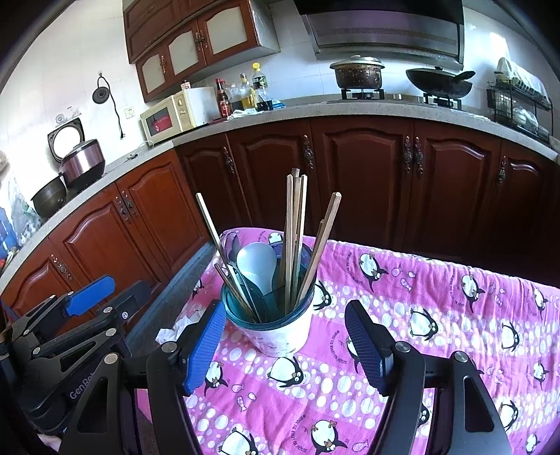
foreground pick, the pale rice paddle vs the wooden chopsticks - the wooden chopsticks
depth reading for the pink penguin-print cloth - 273 millimeters
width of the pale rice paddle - 54 millimeters
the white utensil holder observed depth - 227 millimeters
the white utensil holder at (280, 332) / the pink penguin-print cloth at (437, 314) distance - 260 millimeters
